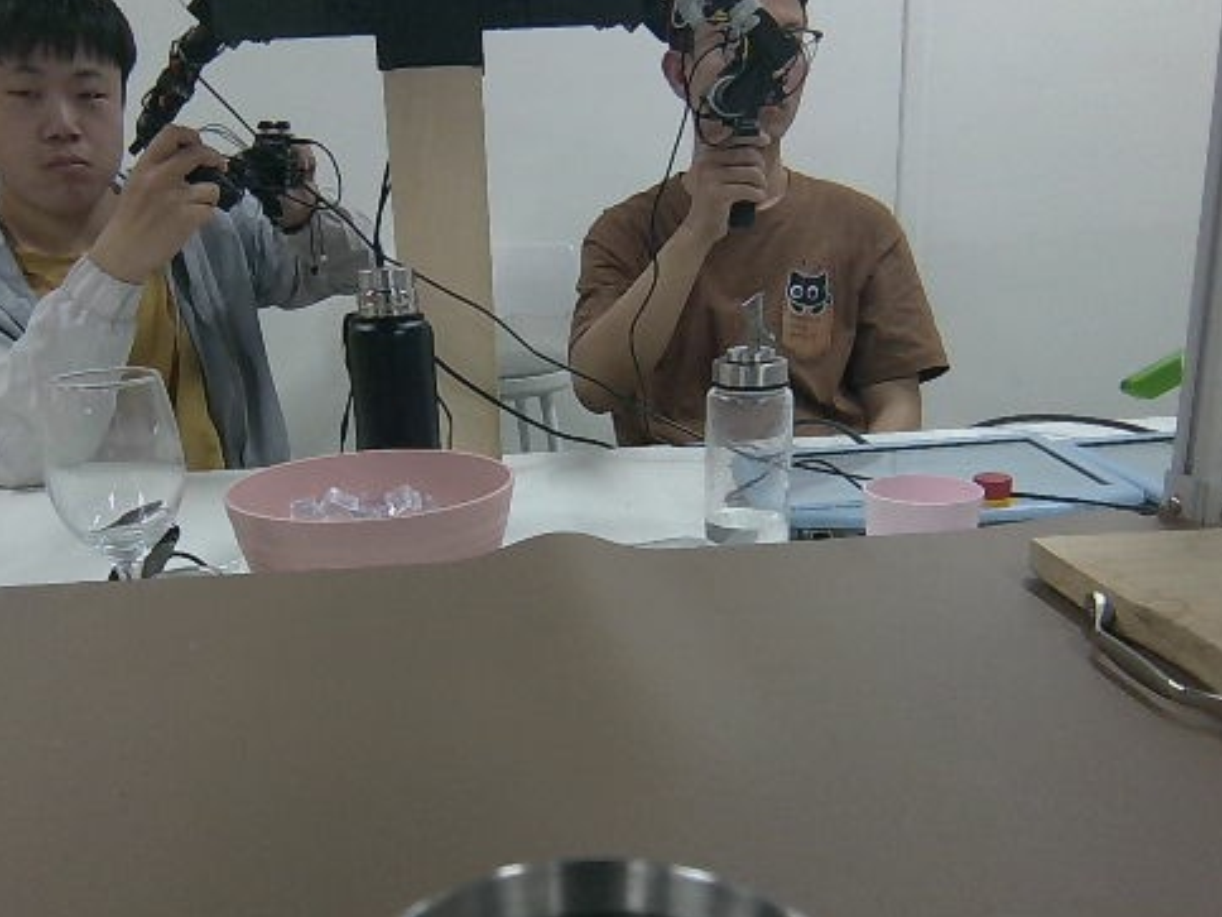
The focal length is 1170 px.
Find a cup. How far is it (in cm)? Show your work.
Position in the image: (902, 503)
Edges: (864, 505), (980, 505)
Apparent size = 980 - 864 = 116 px
Physical size ≈ 7.2 cm
Depth = focal length × physical size / apparent size = 1170 × 7.2 / 116 = 72.6 cm
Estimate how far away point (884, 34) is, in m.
2.347
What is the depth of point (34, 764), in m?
0.406
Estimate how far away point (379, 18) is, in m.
1.081
